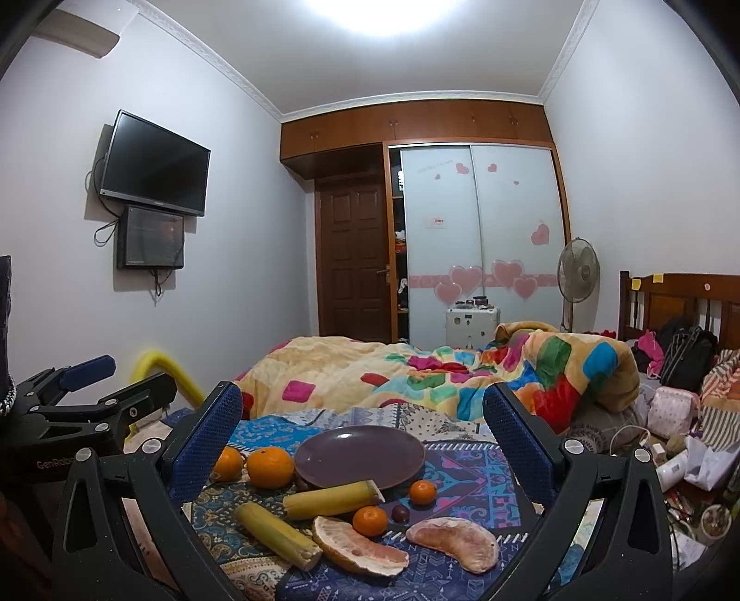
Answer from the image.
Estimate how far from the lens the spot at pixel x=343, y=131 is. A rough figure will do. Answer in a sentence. Measured from the camera, the spot at pixel x=343, y=131 is 88 inches away.
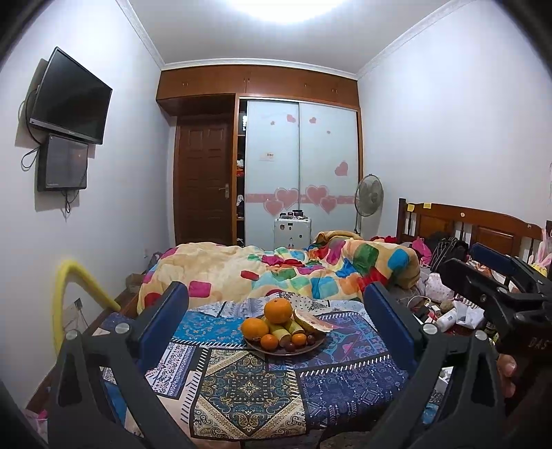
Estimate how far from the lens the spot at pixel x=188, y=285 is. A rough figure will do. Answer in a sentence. Measured from the camera, the spot at pixel x=188, y=285 is 30 inches away.
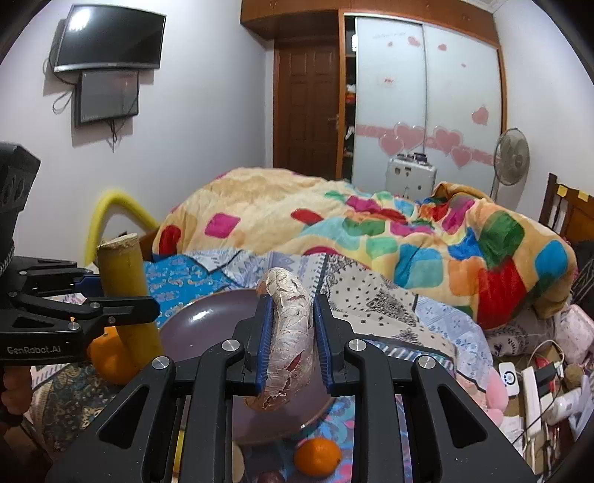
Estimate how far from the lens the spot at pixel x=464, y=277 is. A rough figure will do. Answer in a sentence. Measured from the camera, the spot at pixel x=464, y=277 is 15 inches away.
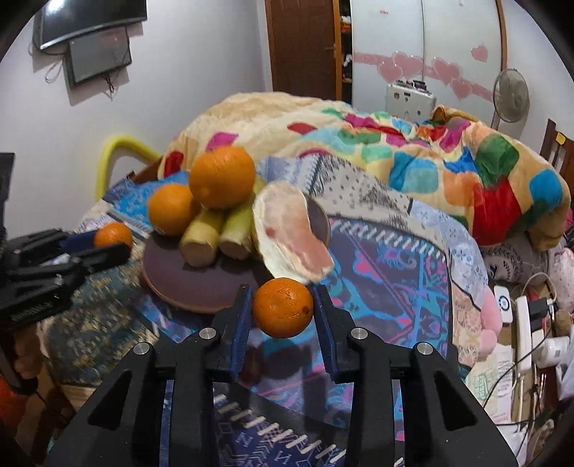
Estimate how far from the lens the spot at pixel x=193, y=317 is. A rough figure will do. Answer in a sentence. Measured from the camera, the spot at pixel x=193, y=317 is 7 inches away.
